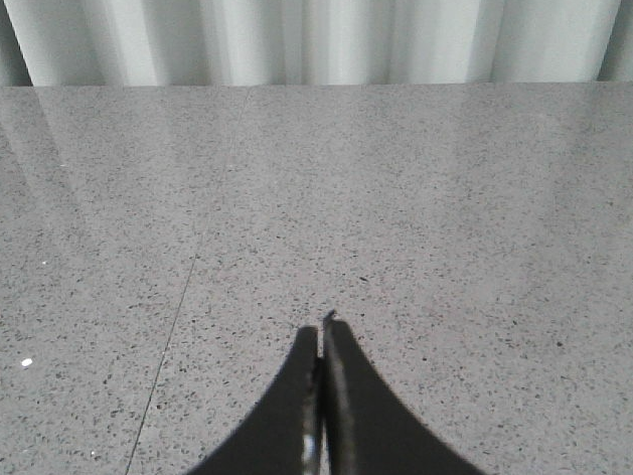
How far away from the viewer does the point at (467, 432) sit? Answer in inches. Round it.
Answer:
About 10 inches.
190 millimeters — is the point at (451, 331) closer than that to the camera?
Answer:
No.
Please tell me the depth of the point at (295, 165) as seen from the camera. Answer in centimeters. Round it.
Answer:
About 47 centimeters.
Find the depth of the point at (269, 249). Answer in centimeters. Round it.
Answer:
About 37 centimeters.
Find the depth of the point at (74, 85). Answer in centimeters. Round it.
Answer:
About 64 centimeters.
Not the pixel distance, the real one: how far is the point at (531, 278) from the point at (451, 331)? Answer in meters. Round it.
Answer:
About 0.08 meters.
